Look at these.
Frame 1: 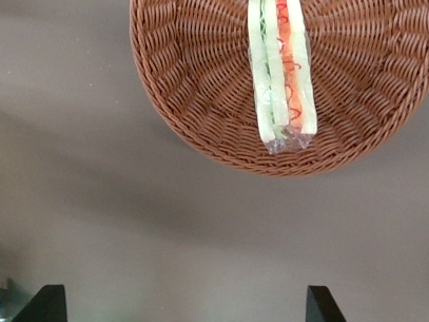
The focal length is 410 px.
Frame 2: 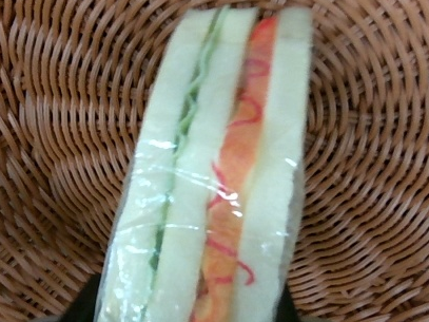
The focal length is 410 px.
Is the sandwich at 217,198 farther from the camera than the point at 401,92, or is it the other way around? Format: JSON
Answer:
{"result": "point at 401,92"}
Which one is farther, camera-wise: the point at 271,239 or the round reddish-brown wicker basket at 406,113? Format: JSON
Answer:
{"result": "round reddish-brown wicker basket at 406,113"}
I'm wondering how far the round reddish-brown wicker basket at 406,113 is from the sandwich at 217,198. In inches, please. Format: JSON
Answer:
{"result_in": 3.8}
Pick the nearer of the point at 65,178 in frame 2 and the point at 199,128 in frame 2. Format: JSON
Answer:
{"result": "point at 199,128 in frame 2"}
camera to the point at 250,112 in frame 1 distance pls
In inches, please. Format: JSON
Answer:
{"result_in": 18.2}
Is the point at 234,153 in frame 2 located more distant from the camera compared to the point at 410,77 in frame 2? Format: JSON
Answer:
{"result": false}
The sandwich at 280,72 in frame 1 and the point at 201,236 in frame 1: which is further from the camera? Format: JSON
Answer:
{"result": "point at 201,236 in frame 1"}
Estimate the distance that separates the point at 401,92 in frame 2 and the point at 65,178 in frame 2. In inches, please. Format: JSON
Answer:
{"result_in": 6.2}
